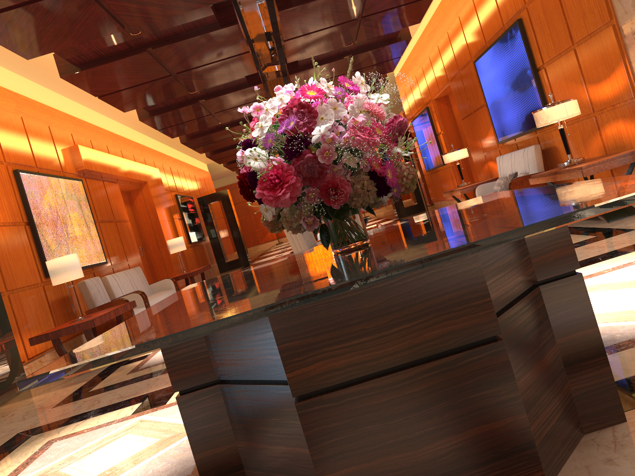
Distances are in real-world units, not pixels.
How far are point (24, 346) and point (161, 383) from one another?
288 centimetres

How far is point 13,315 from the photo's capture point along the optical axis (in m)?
6.19

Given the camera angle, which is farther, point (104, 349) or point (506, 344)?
point (506, 344)

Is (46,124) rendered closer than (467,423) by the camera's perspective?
No

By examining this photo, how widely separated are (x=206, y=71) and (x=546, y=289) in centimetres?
685

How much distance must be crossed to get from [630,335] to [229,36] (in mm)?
5652

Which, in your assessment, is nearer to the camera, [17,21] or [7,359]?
[17,21]

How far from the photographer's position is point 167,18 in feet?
19.4

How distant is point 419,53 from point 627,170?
314 inches

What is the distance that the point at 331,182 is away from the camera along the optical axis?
174 centimetres

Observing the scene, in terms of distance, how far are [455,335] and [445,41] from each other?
1007 centimetres

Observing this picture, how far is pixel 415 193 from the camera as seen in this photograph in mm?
17398

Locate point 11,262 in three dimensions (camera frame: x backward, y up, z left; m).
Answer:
(-6.42, -0.54, 3.58)

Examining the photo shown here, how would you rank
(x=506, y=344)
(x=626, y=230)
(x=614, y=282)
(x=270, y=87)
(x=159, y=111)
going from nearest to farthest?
(x=506, y=344)
(x=614, y=282)
(x=626, y=230)
(x=159, y=111)
(x=270, y=87)

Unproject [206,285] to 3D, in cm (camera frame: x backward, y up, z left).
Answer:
(-234, -30, 47)

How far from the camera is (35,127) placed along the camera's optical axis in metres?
8.09

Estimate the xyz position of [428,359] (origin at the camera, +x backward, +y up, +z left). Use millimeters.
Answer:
(-1313, -344, -266)

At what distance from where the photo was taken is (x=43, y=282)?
7038mm

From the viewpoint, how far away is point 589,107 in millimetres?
6268

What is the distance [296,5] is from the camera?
6388 mm

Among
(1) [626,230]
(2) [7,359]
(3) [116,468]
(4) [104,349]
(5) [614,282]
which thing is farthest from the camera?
(2) [7,359]

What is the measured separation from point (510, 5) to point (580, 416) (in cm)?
692

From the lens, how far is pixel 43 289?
6.99m
